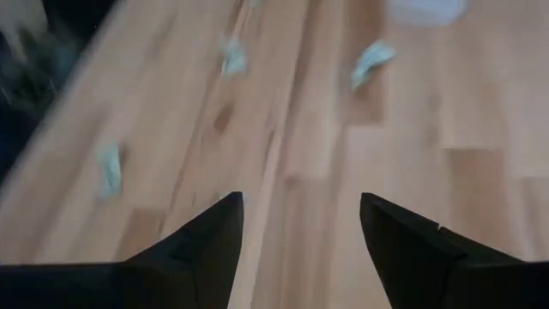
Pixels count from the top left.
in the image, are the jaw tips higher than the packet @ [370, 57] no
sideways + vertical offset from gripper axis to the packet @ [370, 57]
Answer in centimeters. 7.9 to the right, 5.0 up
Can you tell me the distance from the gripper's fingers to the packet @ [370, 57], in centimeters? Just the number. 21.6
